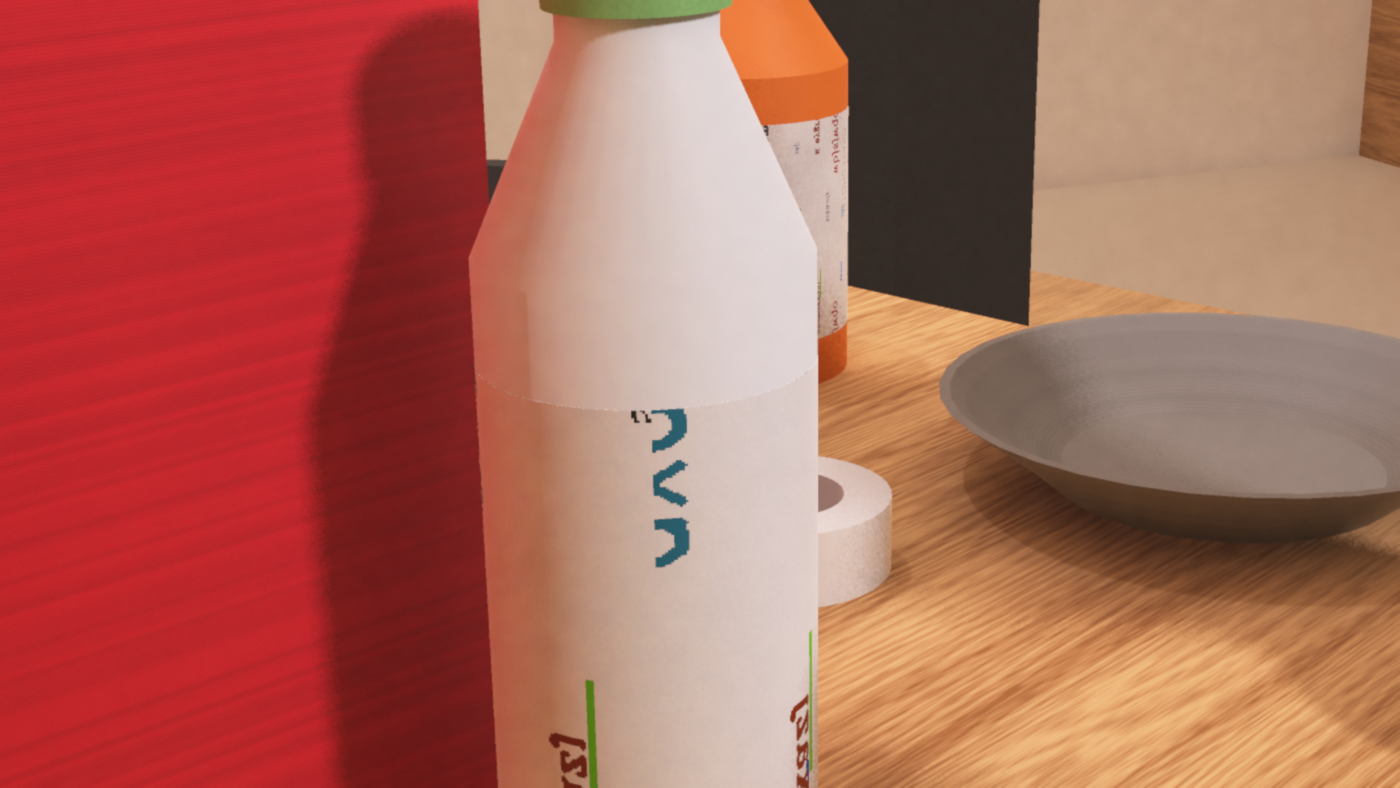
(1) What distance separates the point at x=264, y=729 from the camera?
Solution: 356 mm
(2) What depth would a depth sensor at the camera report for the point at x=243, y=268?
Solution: 332 mm
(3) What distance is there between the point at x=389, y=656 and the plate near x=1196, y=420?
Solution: 304 mm
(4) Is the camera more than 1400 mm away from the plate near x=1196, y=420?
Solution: no
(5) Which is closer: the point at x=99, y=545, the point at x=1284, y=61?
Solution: the point at x=99, y=545
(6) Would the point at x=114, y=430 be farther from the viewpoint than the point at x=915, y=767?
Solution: no
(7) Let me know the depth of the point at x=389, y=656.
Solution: 371 mm
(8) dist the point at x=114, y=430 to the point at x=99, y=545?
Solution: 19 mm
